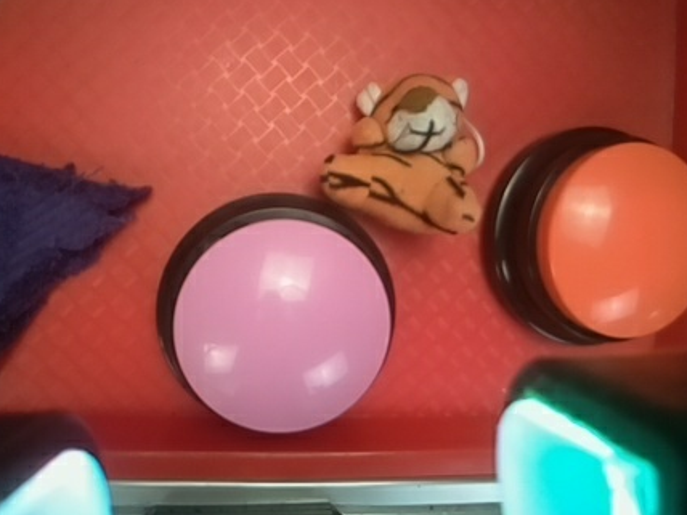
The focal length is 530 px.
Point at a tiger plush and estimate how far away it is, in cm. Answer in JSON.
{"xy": [403, 175], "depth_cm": 17.7}
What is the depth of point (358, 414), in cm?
20.9
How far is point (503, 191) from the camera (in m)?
0.20
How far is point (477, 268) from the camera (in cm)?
21.1
